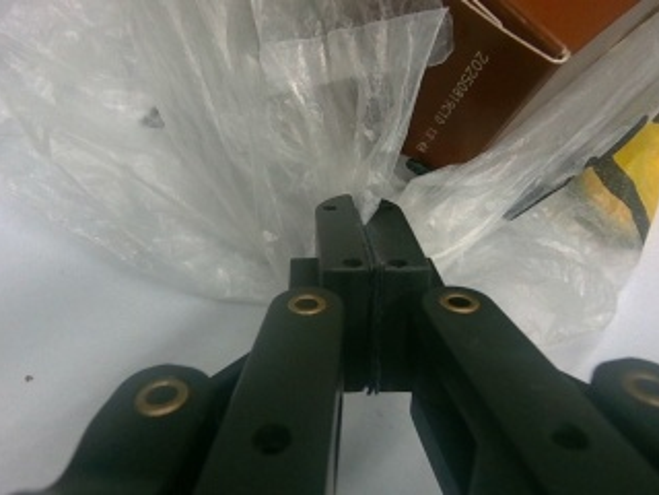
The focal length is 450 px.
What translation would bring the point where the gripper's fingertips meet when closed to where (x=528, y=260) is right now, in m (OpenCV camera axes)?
(0.041, -0.003, 0.000)

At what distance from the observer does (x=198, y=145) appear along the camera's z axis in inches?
4.02

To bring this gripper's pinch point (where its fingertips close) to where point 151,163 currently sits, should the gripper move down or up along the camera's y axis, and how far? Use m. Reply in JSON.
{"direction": "up", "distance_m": 0.026}

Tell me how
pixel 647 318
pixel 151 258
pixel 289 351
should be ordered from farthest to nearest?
pixel 647 318 → pixel 151 258 → pixel 289 351

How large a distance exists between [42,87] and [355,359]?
9.3cm

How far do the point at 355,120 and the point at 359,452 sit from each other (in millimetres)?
72

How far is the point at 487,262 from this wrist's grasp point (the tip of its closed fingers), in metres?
0.030

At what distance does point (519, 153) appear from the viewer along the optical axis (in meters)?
0.109

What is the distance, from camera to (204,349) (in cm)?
10.0

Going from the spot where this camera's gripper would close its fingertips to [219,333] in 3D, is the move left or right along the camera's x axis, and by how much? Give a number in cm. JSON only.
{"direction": "left", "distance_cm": 3.4}

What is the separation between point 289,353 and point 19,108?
0.284ft

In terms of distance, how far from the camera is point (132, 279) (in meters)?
0.103

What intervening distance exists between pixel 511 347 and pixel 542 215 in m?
0.069

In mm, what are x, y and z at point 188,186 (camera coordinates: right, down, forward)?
(-33, -14, 102)

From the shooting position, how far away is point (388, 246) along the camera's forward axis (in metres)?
0.085

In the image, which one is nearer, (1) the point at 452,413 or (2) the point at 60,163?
(1) the point at 452,413

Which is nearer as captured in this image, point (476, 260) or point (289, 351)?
point (289, 351)

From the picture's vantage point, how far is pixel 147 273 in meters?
0.100

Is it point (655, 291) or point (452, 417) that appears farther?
point (655, 291)

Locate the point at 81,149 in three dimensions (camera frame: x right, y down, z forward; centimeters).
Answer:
(-5.6, -2.2, 10.0)

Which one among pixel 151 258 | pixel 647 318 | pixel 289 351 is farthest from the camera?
pixel 647 318

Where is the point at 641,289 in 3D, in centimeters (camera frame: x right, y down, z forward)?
(8.0, 1.1, 11.5)

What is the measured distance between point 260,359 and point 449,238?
6.2 centimetres

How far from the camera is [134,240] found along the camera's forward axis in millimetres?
97

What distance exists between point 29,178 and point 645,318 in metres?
0.154

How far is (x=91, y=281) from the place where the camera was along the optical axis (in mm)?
103

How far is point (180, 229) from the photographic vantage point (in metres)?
0.099
